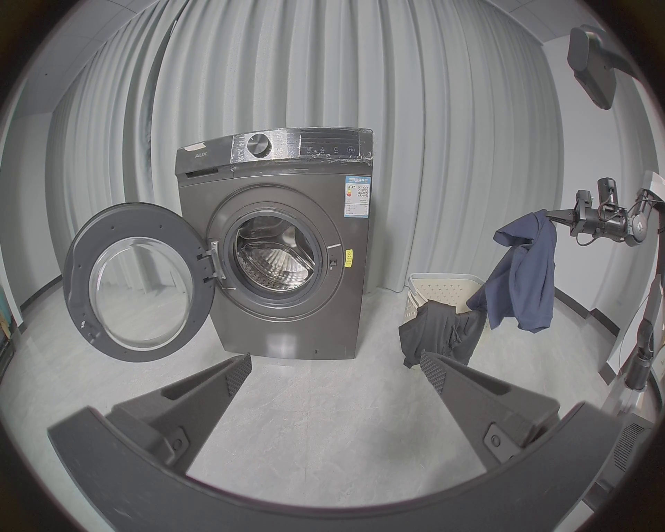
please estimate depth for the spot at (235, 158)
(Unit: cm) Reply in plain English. In this image, the depth of the spot at (235, 158) is roughly 39.9 cm.
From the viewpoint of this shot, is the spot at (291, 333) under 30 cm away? No.
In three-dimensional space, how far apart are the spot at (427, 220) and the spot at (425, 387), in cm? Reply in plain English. As the crow flies, the spot at (427, 220) to the spot at (425, 387) is 94.4 cm.
